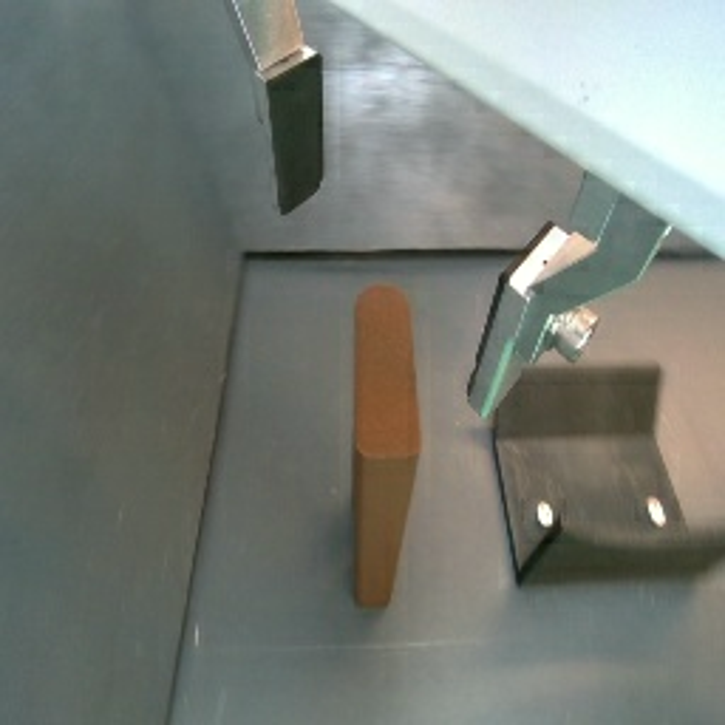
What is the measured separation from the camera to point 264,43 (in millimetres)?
140

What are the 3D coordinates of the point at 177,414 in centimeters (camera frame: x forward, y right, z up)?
(30.1, -12.1, -2.5)

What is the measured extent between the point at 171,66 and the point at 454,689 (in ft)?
1.381

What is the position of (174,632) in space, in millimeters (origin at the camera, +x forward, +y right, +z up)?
(257, -105, -117)

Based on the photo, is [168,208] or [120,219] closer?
[120,219]

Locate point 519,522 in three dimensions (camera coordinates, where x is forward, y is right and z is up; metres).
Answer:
(0.294, 0.110, -0.078)

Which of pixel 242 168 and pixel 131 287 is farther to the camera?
pixel 242 168

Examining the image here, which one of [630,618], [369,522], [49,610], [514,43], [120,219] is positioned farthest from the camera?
[120,219]

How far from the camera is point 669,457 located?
0.323 metres

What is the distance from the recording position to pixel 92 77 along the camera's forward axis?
0.326m

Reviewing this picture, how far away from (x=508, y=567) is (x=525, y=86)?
0.860 feet

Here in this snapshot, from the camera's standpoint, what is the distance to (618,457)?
315mm

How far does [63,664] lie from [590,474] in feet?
1.067

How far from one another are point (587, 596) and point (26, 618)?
0.311 m

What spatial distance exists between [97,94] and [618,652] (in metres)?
0.453

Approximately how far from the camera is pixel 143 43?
1.241 feet

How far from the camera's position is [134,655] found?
0.237m

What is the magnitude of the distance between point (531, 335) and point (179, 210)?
0.322m

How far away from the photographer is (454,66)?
0.264 feet

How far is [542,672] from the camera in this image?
0.850 ft

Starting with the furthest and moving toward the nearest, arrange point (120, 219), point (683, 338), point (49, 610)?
point (683, 338) > point (120, 219) > point (49, 610)

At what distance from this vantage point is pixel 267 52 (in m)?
0.142

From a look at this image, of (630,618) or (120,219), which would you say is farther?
(120,219)
